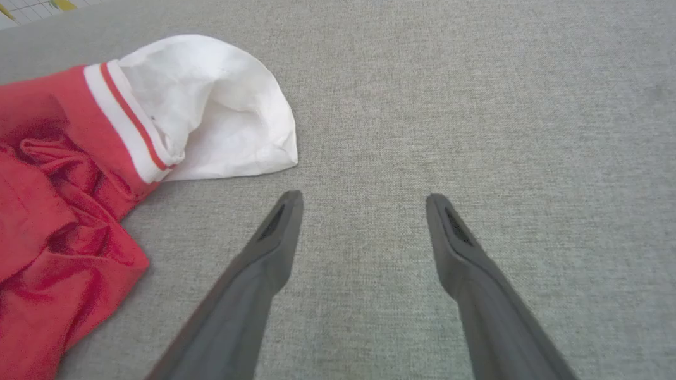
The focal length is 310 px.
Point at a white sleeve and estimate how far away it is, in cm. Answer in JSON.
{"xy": [213, 110], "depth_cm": 16.8}
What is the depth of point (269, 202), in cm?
15.2
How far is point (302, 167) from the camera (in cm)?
15.8
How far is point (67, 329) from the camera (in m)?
0.133
